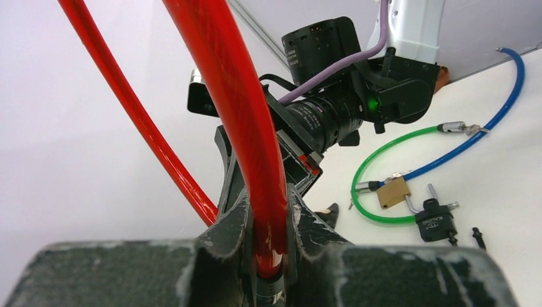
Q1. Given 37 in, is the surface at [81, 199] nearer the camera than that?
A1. Yes.

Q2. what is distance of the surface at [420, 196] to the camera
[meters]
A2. Around 0.546 m.

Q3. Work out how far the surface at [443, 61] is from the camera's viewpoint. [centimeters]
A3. Around 78.6 cm.

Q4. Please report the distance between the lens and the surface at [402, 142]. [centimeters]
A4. Around 70.9 cm.

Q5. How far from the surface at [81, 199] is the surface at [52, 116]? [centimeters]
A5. Around 21.1 cm.

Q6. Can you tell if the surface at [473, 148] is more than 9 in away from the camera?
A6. Yes.

